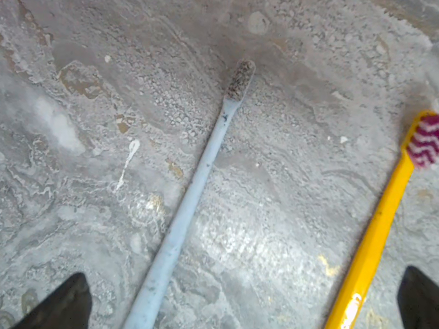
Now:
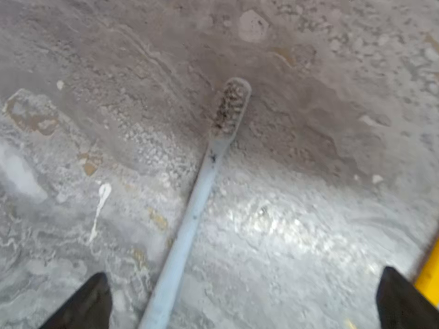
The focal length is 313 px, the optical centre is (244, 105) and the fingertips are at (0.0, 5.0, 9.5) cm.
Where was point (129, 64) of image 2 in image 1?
[164, 45]
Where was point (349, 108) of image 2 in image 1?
[324, 85]
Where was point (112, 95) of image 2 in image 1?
[149, 68]
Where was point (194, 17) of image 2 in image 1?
[216, 13]
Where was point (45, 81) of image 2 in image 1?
[95, 55]
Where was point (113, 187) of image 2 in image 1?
[141, 142]
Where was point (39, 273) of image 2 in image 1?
[68, 218]
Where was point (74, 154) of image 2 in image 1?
[112, 114]
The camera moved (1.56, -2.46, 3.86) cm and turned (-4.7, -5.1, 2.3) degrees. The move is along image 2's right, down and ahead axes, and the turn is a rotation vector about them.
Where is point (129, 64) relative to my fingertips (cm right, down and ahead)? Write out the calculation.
Match in image 1: (164, 45)
Lens distortion: small
With the camera's turn undone = (164, 45) rotated by (4.7, 5.1, -2.3) degrees = (189, 22)
Disparity in x = 189 - 129 = 60 px
Pixels from centre = 189 - 244 = -55 px
Depth = (focal length · move right - pixels from centre · move ahead) / disparity = (313 · 1.56 - (-55) · 3.86) / 60 = (488.28 - (-212.3)) / 60 = 700.58 / 60 = 11.7 cm
Right of the camera = (x - centre x) · depth / focal length = (129 - 244) · 11.7 / 313 = -4.3 cm
Down from the camera = (y - centre y) · depth / focal length = (64 - 105) · 11.7 / 313 = -1.5 cm
From the fingertips = (right, down, depth) - fingertips = (-4.3, -1.5, 11.7) - (0.0, 5.0, 9.5) = (-4.3, -6.5, 2.2) cm
Is that point where the fingertips would close? no
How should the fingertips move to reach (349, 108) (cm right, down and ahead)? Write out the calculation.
Match in image 1: (324, 85)
Lens distortion: small
With the camera's turn undone = (324, 85) rotated by (4.7, 5.1, -2.3) degrees = (354, 54)
Disparity in y = 54 - 108 = -54 px
Pixels from centre = 54 - 105 = -51 px
Depth = (focal length · move down - pixels from centre · move ahead) / disparity = (313 · (-2.46) - (-51) · 3.86) / (-54) = (-769.98 - (-196.86)) / (-54) = -573.12 / (-54) = 10.6 cm
Right of the camera = (x - centre x) · depth / focal length = (349 - 244) · 10.6 / 313 = 3.6 cm
Down from the camera = (y - centre y) · depth / focal length = (108 - 105) · 10.6 / 313 = 0.1 cm
From the fingertips = (right, down, depth) - fingertips = (3.6, 0.1, 10.6) - (0.0, 5.0, 9.5) = (3.6, -4.9, 1.1) cm
Is that point where the fingertips would close? no
